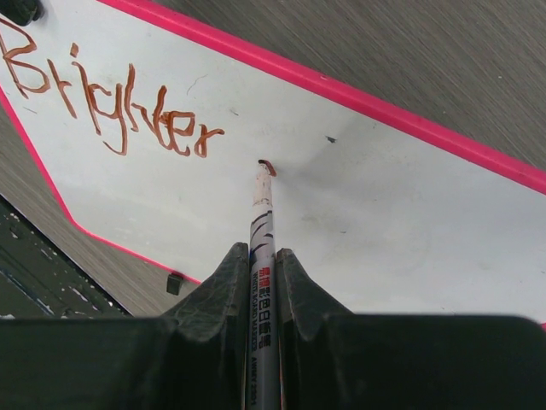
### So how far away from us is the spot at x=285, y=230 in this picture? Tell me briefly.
Estimated at 22.3 cm.

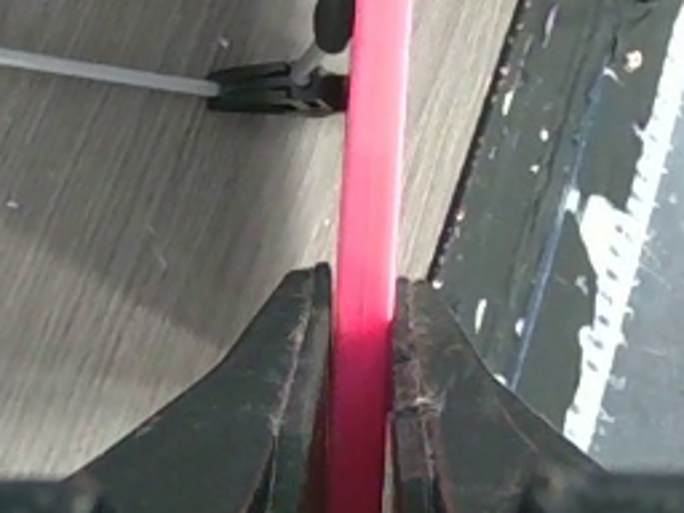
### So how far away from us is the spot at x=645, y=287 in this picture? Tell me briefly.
Estimated at 57.0 cm.

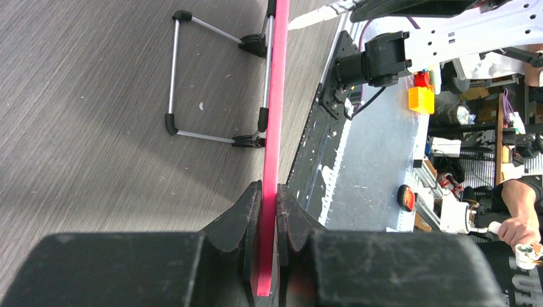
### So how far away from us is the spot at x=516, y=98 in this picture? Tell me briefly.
Estimated at 259.3 cm.

